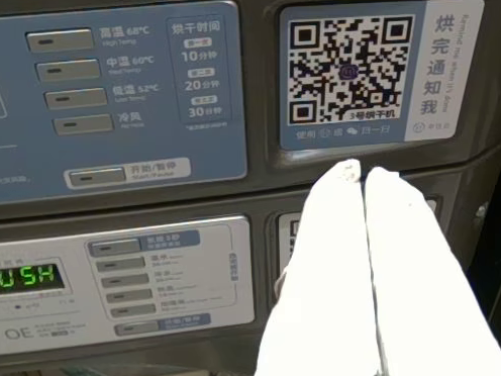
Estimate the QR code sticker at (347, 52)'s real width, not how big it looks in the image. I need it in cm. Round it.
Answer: about 6 cm
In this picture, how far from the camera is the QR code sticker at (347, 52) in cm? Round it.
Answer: about 33 cm
